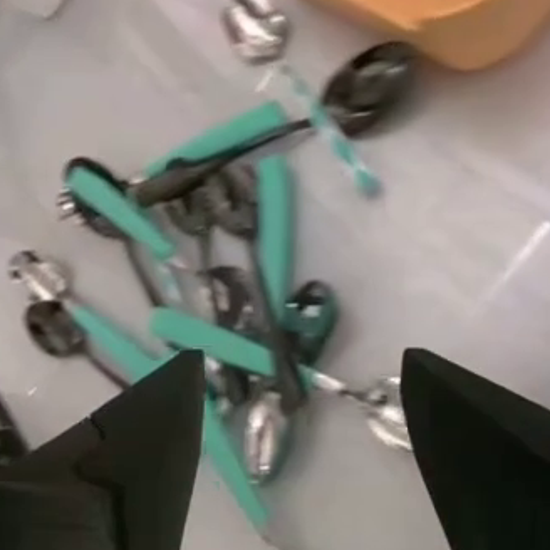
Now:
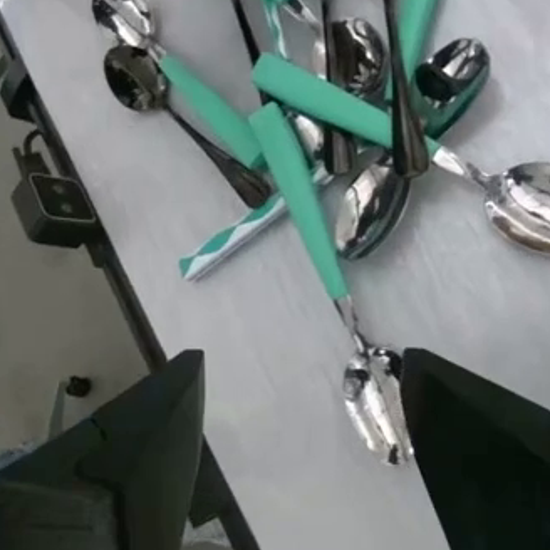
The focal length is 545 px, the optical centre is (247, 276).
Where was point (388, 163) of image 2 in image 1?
[275, 389]
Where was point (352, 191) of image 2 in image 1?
[252, 423]
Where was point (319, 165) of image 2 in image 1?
[221, 397]
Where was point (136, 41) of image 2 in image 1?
[52, 295]
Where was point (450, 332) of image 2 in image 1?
[364, 540]
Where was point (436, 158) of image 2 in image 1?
[315, 381]
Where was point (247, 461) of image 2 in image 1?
out of view
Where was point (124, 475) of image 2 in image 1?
on the gripper
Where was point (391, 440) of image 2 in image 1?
out of view
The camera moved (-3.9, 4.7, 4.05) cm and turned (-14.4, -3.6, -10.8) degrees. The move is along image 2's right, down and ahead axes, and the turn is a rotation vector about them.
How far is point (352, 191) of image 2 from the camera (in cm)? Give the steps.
In image 1: (252, 423)
Lens distortion: small
With the camera's turn undone = (252, 423) rotated by (14.4, 3.6, 10.8) degrees = (271, 285)
Parallax in y = 285 - 191 = 94 px
Pixels from centre = 285 - 276 = 9 px
Depth = (focal length * move down - pixels from centre * move ahead) / parallax = (545 * 4.7 - 9 * 4.05) / 94 = (2561.5 - 36.45) / 94 = 2525.05 / 94 = 26.9 cm
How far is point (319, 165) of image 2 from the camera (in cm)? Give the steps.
In image 1: (221, 397)
Lens distortion: small
With the camera's turn undone = (221, 397) rotated by (14.4, 3.6, 10.8) degrees = (247, 255)
Parallax in y = 255 - 165 = 90 px
Pixels from centre = 255 - 276 = -21 px
Depth = (focal length * move down - pixels from centre * move ahead) / parallax = (545 * 4.7 - (-21) * 4.05) / 90 = (2561.5 - (-85.05)) / 90 = 2646.55 / 90 = 29.4 cm
